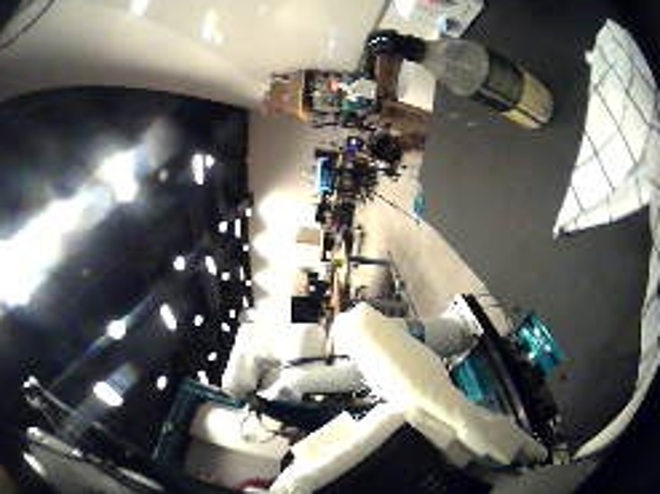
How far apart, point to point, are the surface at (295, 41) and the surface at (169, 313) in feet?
14.9
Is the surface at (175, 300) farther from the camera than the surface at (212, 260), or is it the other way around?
surface at (212, 260)
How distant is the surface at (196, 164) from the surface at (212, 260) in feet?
7.8
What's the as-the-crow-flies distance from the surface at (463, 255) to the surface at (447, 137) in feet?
1.1
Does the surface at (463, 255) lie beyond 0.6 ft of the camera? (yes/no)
yes
